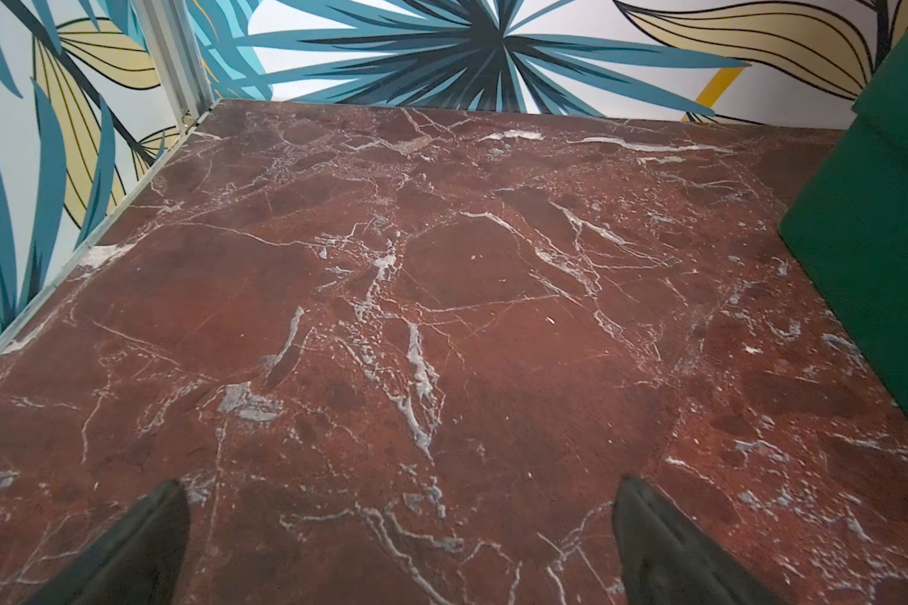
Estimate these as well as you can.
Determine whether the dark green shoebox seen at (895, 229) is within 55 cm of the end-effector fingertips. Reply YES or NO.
YES
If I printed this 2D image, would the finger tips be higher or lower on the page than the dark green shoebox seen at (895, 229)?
lower
